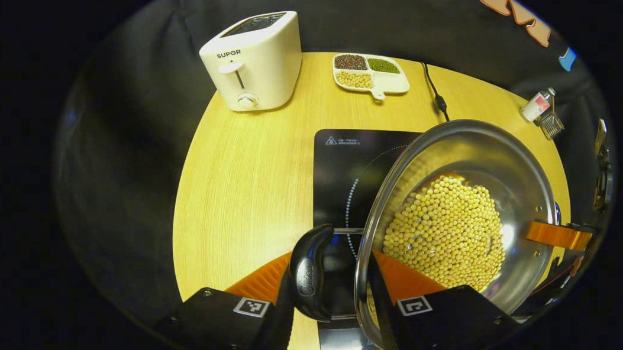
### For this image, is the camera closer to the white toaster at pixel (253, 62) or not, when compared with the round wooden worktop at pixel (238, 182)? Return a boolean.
True

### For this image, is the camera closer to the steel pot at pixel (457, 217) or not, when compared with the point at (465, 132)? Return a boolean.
False

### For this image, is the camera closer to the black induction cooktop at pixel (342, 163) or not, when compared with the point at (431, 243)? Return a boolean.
False

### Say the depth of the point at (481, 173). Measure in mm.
About 159 millimetres.

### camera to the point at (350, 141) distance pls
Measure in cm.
I'd say 22 centimetres.

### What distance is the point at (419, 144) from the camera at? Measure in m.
The point at (419, 144) sits about 0.12 metres away.

